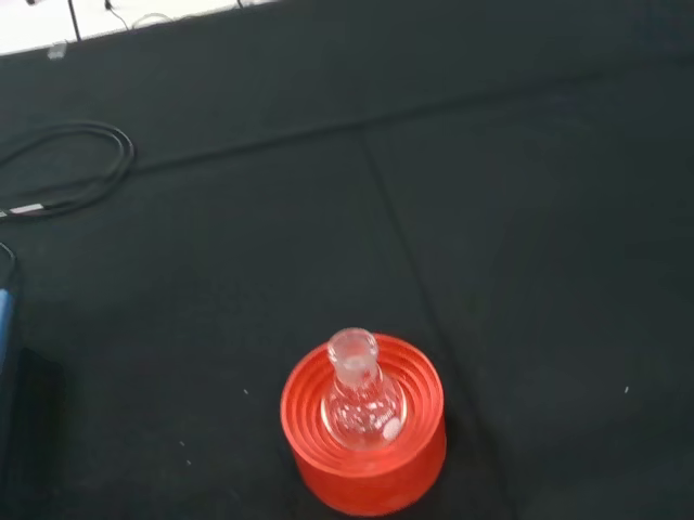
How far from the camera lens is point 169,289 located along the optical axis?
534 millimetres

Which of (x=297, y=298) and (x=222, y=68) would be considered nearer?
(x=297, y=298)

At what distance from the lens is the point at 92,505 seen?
0.410 metres

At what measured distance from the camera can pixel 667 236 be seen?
510mm

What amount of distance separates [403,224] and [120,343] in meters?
0.243

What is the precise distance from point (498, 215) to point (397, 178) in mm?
101

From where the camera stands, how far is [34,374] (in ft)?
1.604

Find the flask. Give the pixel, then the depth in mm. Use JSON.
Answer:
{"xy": [357, 397], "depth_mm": 363}

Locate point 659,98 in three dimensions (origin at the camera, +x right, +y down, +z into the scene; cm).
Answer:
(29.5, -15.6, 63.7)

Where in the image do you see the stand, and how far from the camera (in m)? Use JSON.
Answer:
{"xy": [365, 464], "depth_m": 0.359}

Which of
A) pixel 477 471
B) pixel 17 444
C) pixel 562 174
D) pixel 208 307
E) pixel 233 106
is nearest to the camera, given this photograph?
pixel 477 471

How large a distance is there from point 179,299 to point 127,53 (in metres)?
0.448

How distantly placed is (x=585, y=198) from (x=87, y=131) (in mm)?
513

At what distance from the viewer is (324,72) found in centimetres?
74.8

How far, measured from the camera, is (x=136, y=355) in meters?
0.490

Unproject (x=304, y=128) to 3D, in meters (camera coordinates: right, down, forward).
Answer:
(-0.047, -0.135, 0.674)

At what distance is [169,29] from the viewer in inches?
34.28

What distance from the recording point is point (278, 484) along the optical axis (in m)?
0.404

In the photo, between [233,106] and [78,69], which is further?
[78,69]
